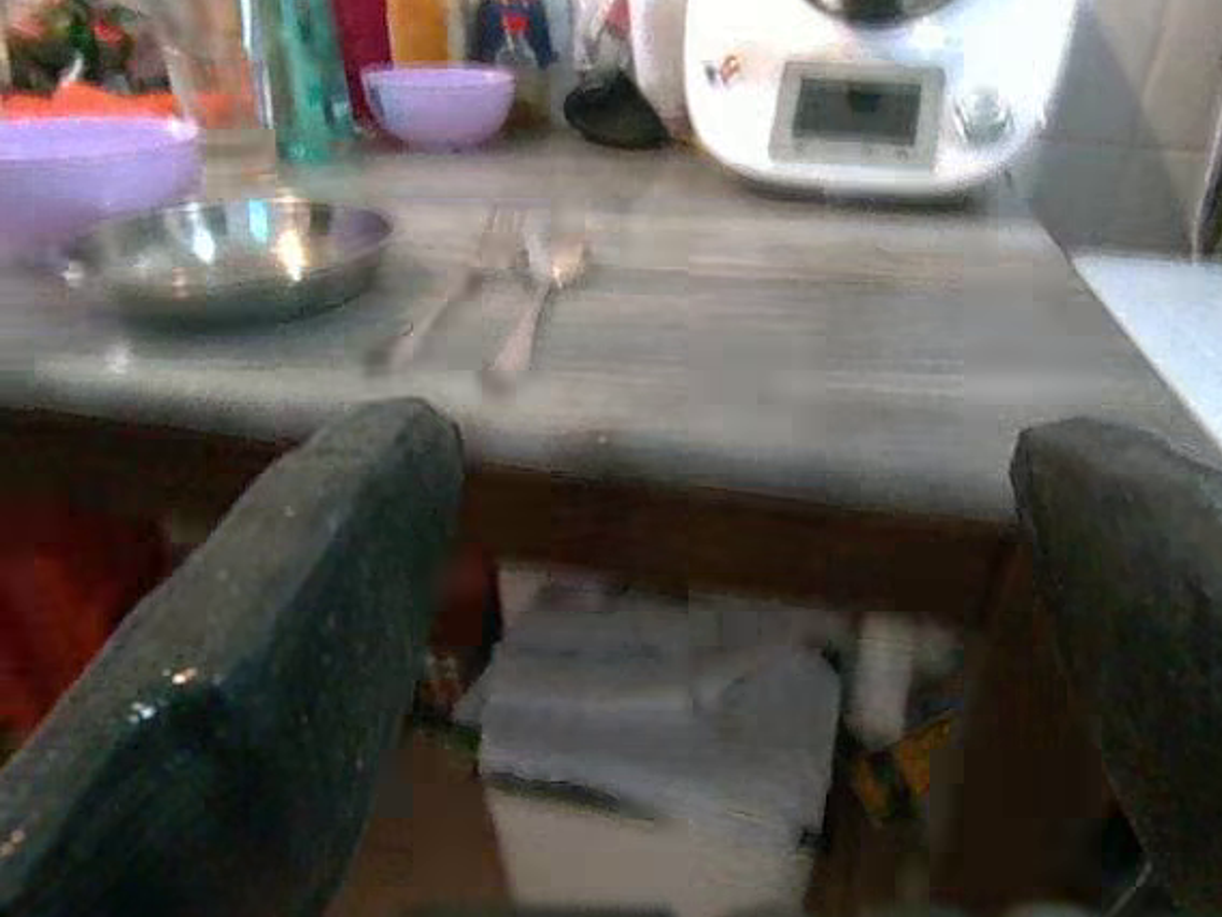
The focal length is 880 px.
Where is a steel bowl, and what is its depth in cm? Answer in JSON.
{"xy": [246, 244], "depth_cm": 48.3}
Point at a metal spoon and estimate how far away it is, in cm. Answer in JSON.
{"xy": [562, 261], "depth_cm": 49.9}
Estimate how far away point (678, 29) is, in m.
0.860
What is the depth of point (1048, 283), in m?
0.500
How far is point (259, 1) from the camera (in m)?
0.673
